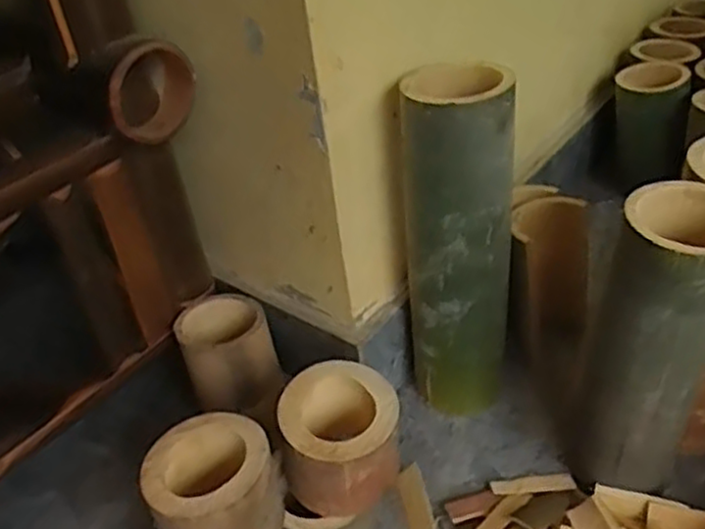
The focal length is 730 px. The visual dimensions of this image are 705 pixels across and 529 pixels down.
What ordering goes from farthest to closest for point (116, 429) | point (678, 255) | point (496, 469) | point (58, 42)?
point (116, 429) → point (496, 469) → point (58, 42) → point (678, 255)

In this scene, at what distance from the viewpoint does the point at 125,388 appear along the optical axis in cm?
73.9

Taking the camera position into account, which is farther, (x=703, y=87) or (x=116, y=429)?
(x=703, y=87)

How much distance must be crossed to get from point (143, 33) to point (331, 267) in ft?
0.839

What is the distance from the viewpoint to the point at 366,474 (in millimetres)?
538

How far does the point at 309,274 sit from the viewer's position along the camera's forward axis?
0.685 meters

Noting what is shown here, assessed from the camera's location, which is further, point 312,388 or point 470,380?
point 470,380

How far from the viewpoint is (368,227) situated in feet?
2.148

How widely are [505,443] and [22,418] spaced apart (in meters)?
0.438

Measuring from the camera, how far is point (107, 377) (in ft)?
2.178

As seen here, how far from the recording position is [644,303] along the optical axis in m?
0.496

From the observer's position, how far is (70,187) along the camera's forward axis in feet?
1.913

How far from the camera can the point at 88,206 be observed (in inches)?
23.54

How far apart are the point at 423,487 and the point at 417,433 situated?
73 mm

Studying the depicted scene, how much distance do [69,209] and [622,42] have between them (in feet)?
2.628

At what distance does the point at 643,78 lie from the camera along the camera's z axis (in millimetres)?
932

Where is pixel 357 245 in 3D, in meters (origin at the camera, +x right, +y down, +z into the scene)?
(0.004, -0.017, 0.651)

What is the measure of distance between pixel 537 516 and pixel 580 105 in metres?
0.578

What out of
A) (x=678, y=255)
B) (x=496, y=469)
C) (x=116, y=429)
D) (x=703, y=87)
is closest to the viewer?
(x=678, y=255)

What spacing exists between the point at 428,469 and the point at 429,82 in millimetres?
347

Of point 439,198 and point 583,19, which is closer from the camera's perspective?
point 439,198

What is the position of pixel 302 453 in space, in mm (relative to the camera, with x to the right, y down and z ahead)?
(-36, 138, 533)

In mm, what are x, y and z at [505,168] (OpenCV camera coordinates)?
(123, -78, 587)
